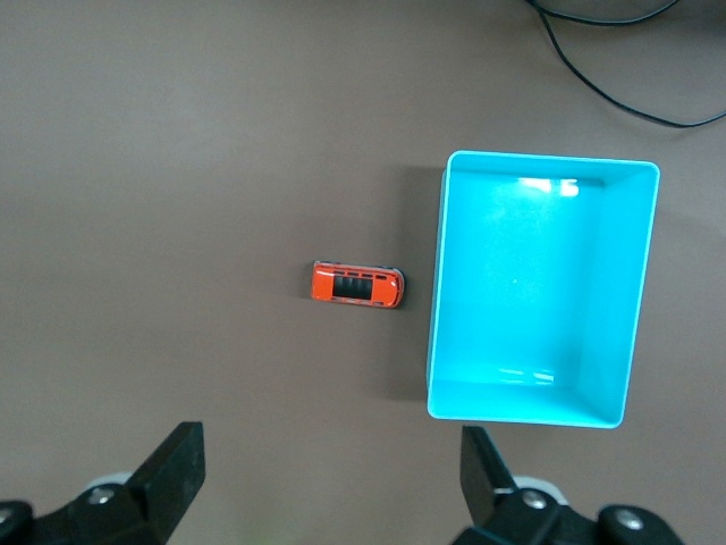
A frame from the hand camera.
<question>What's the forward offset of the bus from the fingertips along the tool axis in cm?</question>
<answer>The bus: 40.2 cm.</answer>
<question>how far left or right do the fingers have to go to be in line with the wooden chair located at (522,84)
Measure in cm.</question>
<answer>I can't see the wooden chair here.</answer>
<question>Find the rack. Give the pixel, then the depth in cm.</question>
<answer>This image doesn't seem to have a rack in it.</answer>
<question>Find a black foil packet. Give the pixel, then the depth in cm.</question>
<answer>I can't see the black foil packet here.</answer>
